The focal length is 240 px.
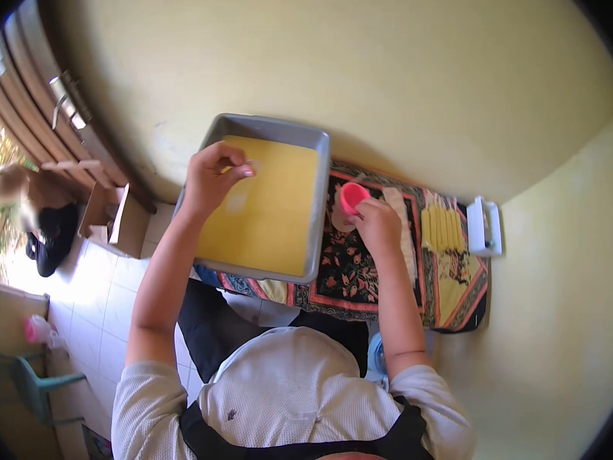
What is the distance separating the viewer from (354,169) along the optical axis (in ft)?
2.287

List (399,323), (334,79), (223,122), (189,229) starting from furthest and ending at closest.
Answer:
1. (334,79)
2. (223,122)
3. (399,323)
4. (189,229)

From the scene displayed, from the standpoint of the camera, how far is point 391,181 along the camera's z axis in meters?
0.717

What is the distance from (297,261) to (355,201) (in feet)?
0.611

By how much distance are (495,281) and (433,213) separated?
1.302ft

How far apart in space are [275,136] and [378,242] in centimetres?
38.0

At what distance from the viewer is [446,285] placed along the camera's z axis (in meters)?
0.641

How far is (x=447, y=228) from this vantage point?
0.685 metres

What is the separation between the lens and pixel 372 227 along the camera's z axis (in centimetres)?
45.1

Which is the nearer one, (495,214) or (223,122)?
(223,122)

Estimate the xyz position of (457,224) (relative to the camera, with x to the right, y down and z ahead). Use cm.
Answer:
(52.8, -1.9, 70.0)

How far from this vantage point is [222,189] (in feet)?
1.113

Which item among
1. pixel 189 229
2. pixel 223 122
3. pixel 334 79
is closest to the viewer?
pixel 189 229

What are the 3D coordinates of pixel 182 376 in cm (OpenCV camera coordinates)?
(-63.6, 76.0, 92.0)

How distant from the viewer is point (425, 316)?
0.590 m

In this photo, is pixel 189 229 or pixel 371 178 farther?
pixel 371 178

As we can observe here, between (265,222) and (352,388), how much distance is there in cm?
39.8

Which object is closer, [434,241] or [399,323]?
[399,323]

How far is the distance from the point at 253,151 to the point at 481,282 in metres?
0.893

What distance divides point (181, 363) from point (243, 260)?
855 millimetres

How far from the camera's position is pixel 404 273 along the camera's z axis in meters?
0.449

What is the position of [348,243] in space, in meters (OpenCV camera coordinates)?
(0.110, 0.035, 0.616)

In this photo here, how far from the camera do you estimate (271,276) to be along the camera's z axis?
0.426 m
